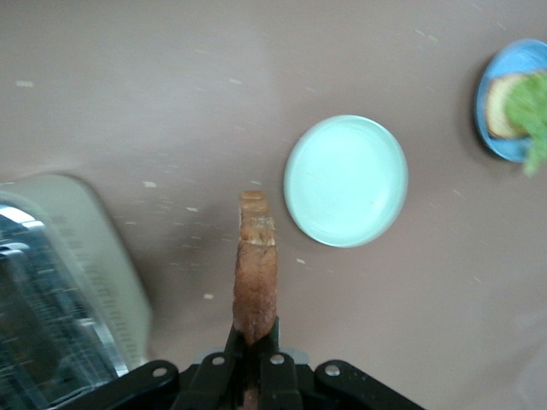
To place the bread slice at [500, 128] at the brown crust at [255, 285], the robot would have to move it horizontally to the left in the image.
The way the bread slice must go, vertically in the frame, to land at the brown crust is down.
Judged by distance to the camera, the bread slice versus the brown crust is farther.
